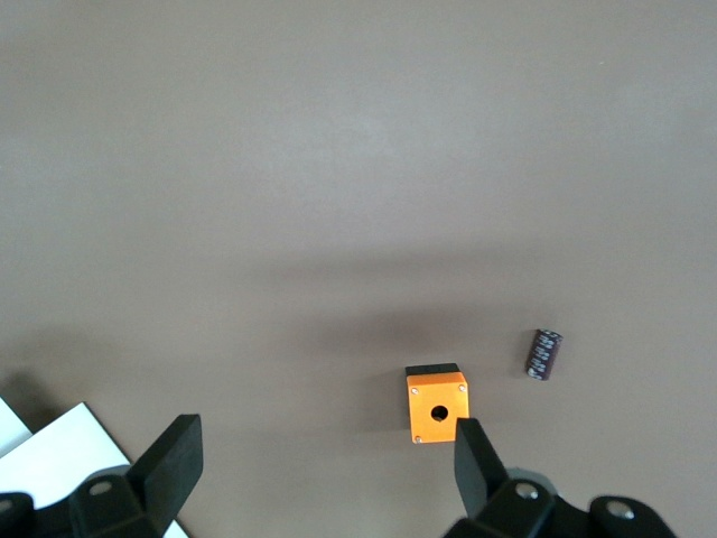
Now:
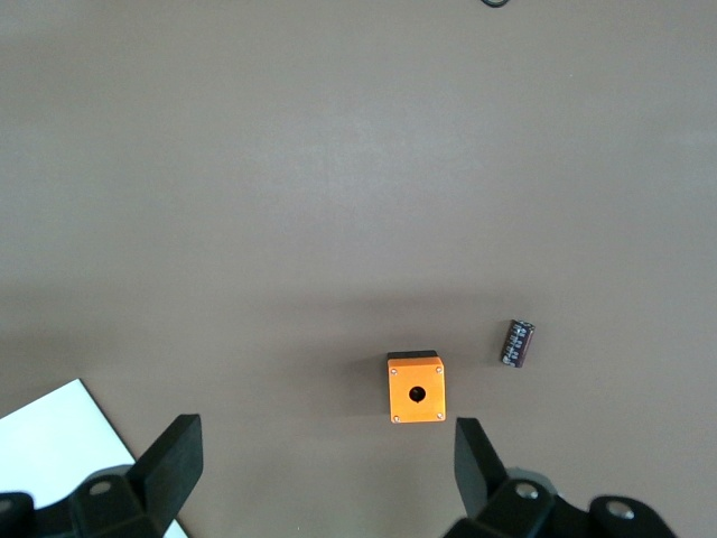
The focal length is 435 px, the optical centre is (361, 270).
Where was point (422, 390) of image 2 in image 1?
[445, 409]
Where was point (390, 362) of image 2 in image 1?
[410, 379]
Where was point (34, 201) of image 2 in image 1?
[23, 216]
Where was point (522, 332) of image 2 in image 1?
[549, 343]
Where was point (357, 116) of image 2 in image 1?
[368, 115]
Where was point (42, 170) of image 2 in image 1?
[29, 183]
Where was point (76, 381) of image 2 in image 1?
[81, 405]
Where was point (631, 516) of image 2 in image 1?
on the gripper
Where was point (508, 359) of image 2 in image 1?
[533, 371]
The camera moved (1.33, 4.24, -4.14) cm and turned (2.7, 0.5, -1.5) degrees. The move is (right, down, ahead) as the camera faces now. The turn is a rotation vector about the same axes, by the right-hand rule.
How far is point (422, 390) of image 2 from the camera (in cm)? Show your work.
Same point in image 1: (445, 409)
Lens distortion: small
With the camera's turn undone = (445, 409) rotated by (-2.7, -0.5, 1.5) degrees = (438, 434)
Disparity in y = 434 - 390 = 44 px
Pixels from centre = 434 - 270 = 164 px
Depth = (focal length * move down - pixels from centre * move ahead) / disparity = (435 * 4.24 - 164 * (-4.14)) / 44 = (1844.4 - (-678.96)) / 44 = 2523.36 / 44 = 57.3 cm
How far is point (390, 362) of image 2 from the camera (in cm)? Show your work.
Same point in image 1: (410, 379)
Lens distortion: small
With the camera's turn undone = (410, 379) rotated by (-2.7, -0.5, 1.5) degrees = (404, 402)
Disparity in y = 402 - 362 = 40 px
Pixels from centre = 402 - 270 = 132 px
Depth = (focal length * move down - pixels from centre * move ahead) / disparity = (435 * 4.24 - 132 * (-4.14)) / 40 = (1844.4 - (-546.48)) / 40 = 2390.88 / 40 = 59.8 cm
